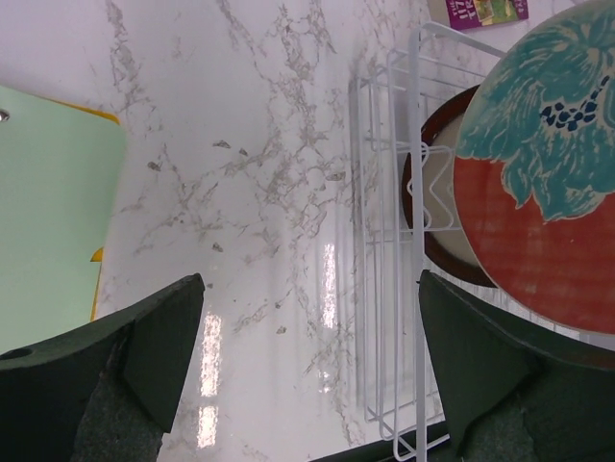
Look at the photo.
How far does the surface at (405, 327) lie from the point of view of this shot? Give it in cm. 46.0
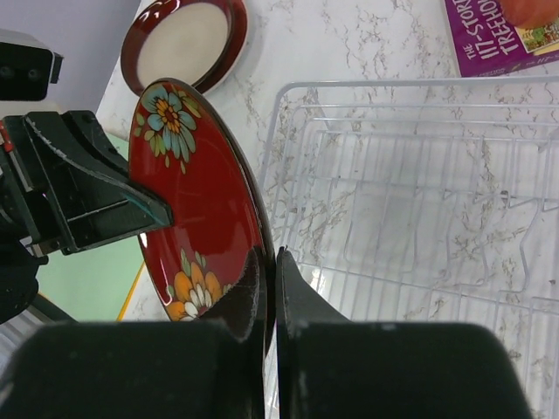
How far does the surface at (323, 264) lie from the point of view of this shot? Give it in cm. 43.2
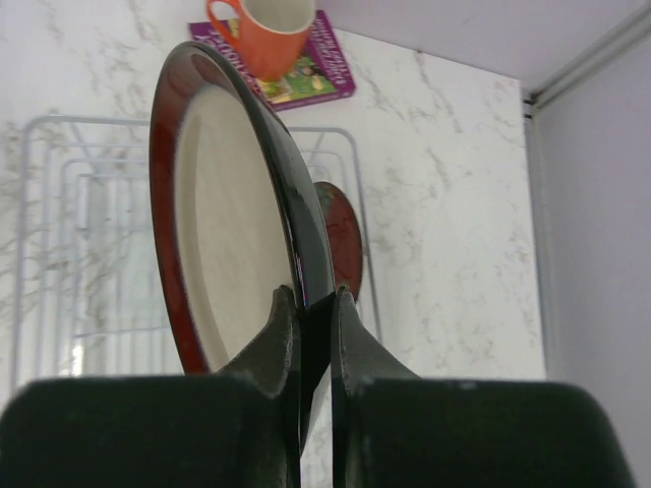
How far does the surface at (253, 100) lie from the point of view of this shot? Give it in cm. 12.9
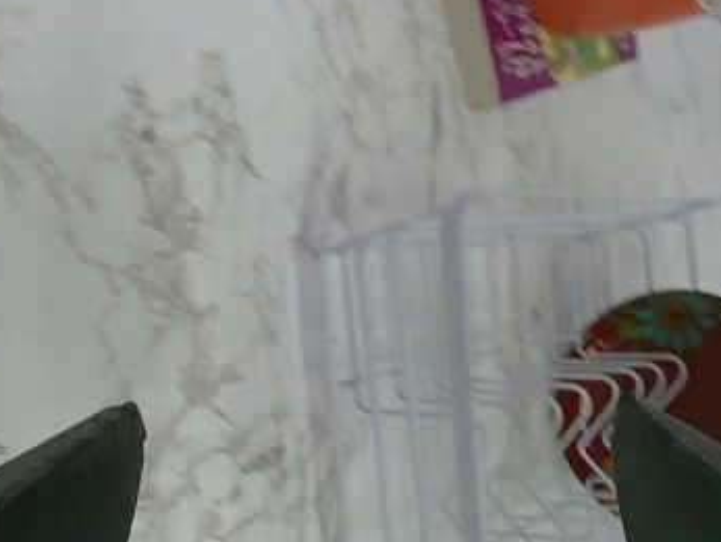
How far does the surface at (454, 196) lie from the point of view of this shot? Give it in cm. 48.7
